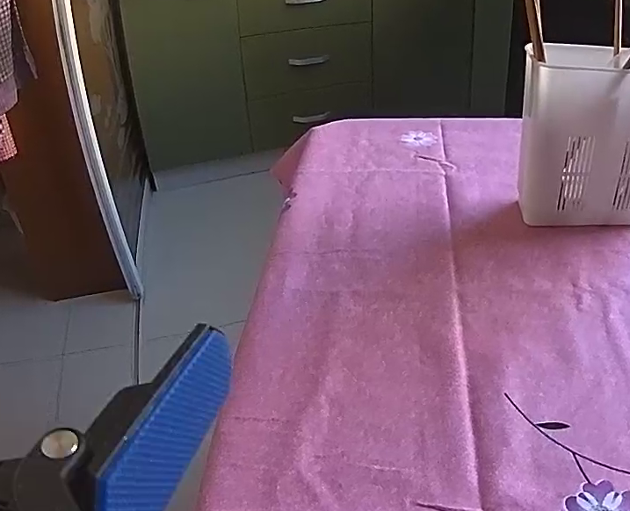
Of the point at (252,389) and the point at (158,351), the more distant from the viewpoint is the point at (158,351).
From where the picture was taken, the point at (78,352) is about 5 ft away.
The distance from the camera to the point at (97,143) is 4 ft.
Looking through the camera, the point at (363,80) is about 6 ft away.
